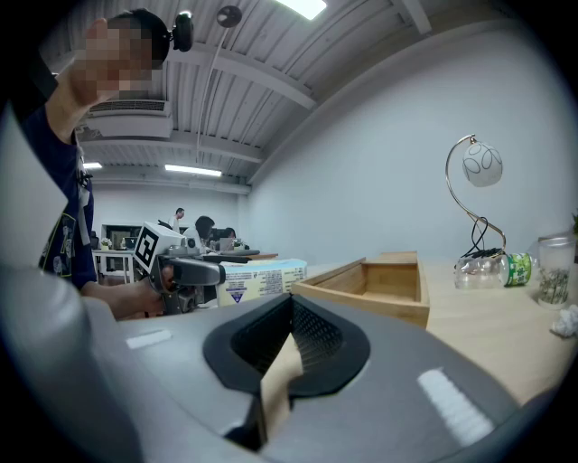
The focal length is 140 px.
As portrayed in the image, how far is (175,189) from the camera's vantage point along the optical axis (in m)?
3.344

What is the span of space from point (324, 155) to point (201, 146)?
2.139 m

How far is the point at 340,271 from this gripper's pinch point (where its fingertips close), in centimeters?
18.8

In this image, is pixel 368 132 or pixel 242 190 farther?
pixel 242 190

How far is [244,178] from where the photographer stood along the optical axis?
3895 mm

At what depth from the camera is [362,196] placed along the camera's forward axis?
106.3 cm

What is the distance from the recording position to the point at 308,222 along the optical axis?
1670 mm

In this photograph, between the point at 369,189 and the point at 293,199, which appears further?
the point at 293,199

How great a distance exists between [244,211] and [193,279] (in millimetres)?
4102

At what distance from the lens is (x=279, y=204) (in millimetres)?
2329

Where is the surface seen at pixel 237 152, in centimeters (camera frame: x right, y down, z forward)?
(-106.4, -155.7, 243.4)

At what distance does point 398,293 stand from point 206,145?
3.003 metres

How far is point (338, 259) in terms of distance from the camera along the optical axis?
1.300m

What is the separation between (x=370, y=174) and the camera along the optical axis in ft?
3.243

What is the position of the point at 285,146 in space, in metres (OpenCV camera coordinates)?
(-0.070, -1.407, 2.113)

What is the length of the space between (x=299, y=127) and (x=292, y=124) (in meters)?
0.280

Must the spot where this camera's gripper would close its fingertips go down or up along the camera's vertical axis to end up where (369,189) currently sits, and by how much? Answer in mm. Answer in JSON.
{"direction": "up", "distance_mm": 384}

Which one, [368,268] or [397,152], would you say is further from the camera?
[397,152]

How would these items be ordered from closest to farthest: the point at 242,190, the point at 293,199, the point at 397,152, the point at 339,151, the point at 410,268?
the point at 410,268
the point at 397,152
the point at 339,151
the point at 293,199
the point at 242,190

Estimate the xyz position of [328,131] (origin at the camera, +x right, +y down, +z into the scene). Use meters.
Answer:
(0.440, -1.130, 1.344)

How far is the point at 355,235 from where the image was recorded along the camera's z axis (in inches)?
44.37

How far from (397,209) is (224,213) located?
4349 mm

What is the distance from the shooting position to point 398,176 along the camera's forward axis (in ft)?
2.667

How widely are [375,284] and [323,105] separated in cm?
195.4

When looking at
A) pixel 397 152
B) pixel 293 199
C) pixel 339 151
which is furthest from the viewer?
pixel 293 199

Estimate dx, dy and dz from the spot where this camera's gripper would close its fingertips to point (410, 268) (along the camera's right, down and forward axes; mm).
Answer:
(279, 34, 137)

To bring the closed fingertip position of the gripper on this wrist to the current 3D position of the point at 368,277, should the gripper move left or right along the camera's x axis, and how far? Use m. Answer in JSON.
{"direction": "right", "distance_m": 0.217}
